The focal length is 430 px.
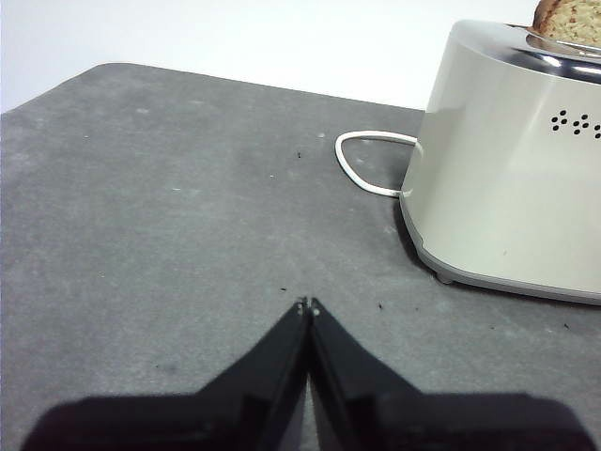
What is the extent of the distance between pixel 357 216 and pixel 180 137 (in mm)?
241

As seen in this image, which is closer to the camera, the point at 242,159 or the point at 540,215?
the point at 540,215

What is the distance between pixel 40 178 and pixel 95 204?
67 millimetres

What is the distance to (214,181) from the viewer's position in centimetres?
43.6

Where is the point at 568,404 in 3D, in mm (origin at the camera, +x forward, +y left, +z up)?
(268, -164, -112)

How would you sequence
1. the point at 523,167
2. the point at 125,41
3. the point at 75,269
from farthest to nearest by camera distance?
1. the point at 125,41
2. the point at 75,269
3. the point at 523,167

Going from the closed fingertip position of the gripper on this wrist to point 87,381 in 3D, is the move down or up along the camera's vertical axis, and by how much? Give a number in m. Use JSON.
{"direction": "down", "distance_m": 0.057}

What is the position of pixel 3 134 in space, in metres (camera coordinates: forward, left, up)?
(0.452, 0.322, 0.097)

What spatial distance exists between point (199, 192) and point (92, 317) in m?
0.174

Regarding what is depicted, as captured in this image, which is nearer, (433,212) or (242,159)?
(433,212)

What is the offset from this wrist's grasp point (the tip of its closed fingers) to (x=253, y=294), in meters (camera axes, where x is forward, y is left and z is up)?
(0.176, 0.039, -0.023)

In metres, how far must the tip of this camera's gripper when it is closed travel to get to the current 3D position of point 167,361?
0.153

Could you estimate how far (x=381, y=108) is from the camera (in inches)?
29.15

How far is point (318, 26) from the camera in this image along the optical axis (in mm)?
712

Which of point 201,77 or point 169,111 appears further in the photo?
point 201,77

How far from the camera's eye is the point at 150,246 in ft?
1.100

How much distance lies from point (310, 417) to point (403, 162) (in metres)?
0.390

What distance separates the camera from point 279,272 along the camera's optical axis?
1.092ft

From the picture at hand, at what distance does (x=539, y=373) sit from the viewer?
11.26 inches

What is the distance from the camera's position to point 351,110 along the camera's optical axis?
705 mm

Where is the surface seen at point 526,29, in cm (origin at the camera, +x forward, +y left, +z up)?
(33.9, -17.3, 15.5)

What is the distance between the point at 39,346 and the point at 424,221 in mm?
278

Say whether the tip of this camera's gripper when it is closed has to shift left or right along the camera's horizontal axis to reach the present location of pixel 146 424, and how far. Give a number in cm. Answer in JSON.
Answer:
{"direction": "left", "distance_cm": 2.0}

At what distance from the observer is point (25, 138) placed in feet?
1.482

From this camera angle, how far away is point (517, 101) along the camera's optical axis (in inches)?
10.33

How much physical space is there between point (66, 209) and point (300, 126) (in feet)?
1.117

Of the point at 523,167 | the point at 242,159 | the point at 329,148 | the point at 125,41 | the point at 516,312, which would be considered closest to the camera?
the point at 523,167
